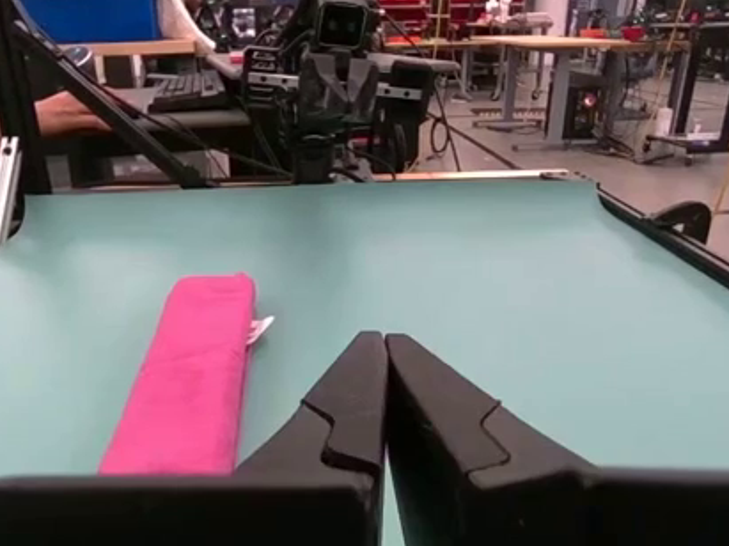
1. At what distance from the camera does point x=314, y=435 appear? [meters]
Point x=314, y=435 sits 0.066 m from the camera.
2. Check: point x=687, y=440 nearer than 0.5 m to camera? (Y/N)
Y.
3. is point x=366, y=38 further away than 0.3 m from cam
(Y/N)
Y.
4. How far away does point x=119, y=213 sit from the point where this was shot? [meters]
The distance from the camera to point x=119, y=213 is 0.724 m.
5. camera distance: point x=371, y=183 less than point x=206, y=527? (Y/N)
N.
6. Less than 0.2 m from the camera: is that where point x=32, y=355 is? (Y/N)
N.
